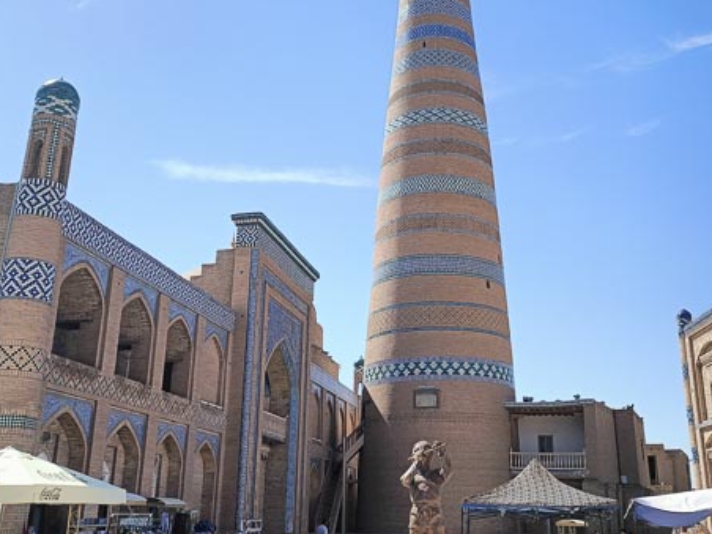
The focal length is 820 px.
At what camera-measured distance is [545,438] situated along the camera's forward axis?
2432 cm

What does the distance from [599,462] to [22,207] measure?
16586 millimetres

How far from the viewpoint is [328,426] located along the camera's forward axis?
26.2 m

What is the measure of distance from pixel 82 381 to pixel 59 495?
422 cm

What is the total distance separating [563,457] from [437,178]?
8753 mm

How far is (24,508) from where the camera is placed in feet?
37.8

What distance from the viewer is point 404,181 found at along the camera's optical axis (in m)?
24.5

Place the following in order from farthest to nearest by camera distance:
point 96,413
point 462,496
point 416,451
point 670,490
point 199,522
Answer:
1. point 670,490
2. point 462,496
3. point 199,522
4. point 96,413
5. point 416,451

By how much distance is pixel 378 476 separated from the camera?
23.0 metres

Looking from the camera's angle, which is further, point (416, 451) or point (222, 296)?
point (222, 296)

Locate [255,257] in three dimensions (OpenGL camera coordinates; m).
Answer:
(-2.35, 0.23, -19.63)

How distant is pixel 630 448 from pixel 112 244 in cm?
1616

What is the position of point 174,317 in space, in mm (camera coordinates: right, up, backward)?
(-3592, -989, -16623)

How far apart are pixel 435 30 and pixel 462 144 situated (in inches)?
155

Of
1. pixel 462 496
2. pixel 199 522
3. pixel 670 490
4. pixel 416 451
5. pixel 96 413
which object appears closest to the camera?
pixel 416 451

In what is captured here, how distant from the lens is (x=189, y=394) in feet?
56.1

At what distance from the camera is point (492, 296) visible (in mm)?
23666

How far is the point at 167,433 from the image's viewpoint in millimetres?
16171

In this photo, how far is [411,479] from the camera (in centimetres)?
786

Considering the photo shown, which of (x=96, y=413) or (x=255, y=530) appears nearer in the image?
(x=96, y=413)

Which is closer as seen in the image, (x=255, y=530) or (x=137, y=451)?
(x=137, y=451)

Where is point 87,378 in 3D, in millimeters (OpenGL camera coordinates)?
(-4250, -1767, -13458)

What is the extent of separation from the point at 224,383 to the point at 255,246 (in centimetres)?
326
